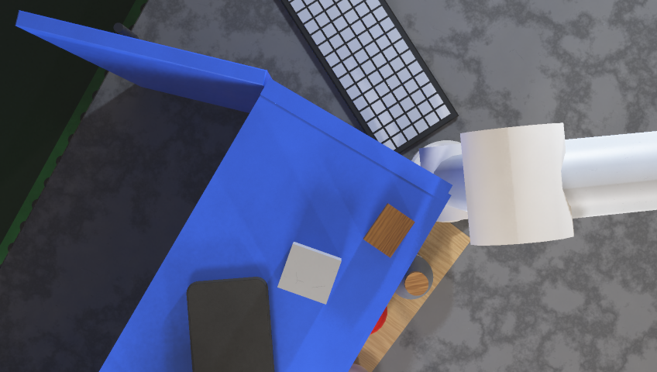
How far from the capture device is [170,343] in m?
0.955

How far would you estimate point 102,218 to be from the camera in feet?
5.251

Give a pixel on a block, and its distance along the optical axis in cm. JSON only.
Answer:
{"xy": [389, 230], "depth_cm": 93.8}

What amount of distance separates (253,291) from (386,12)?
74.1cm

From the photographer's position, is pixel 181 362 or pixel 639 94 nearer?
pixel 181 362

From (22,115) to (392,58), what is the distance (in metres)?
0.715

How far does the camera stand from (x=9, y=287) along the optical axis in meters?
1.601

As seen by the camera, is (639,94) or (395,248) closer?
(395,248)

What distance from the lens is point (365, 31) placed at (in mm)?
1584

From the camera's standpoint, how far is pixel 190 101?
1.599 m

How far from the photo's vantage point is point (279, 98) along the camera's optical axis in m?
0.953

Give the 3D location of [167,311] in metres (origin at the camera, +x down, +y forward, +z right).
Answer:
(0.111, 0.955, -0.142)

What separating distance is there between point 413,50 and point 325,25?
0.134 m

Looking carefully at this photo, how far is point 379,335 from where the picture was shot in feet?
5.250

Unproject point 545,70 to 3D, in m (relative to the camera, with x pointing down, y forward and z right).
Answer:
(-0.170, 1.599, 0.322)

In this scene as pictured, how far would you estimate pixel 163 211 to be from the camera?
5.250 feet

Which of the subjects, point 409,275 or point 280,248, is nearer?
point 280,248

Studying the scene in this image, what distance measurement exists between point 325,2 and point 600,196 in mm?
745
